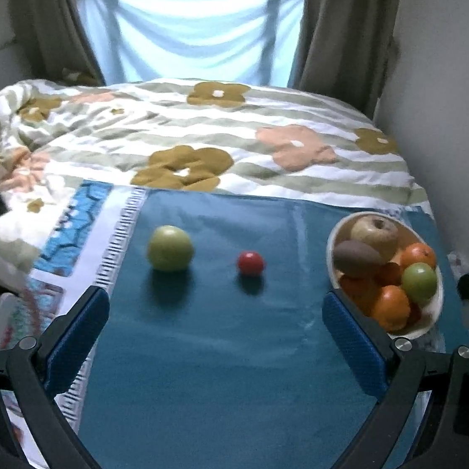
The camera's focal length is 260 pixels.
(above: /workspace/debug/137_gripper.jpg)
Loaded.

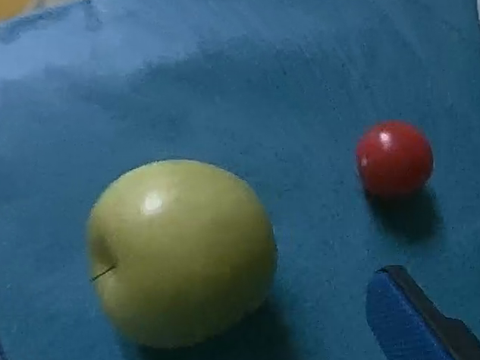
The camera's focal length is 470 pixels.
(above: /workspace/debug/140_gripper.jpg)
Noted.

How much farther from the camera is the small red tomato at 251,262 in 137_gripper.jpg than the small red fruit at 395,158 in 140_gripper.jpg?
5.2 in.
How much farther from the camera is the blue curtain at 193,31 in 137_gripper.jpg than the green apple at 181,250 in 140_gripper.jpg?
42.8 in.
